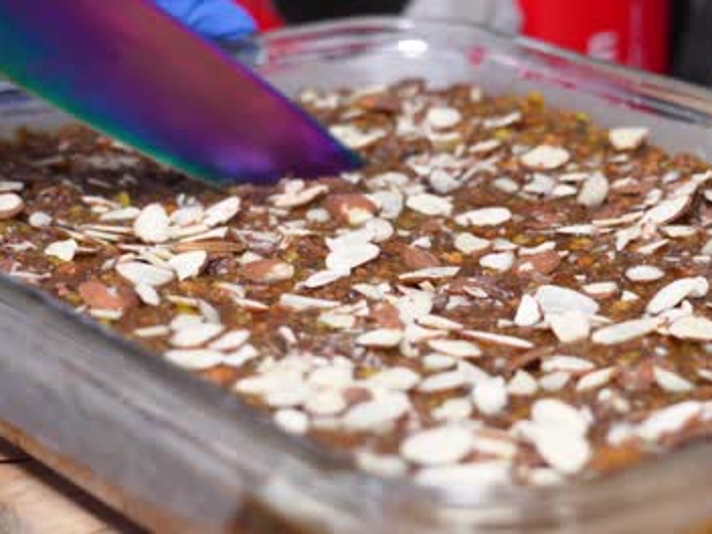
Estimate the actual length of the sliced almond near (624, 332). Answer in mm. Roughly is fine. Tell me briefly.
Looks like 18 mm.
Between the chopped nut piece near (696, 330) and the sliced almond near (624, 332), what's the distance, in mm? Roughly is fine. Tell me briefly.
20 mm
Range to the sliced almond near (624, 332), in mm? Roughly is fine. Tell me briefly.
Depth: 639 mm.
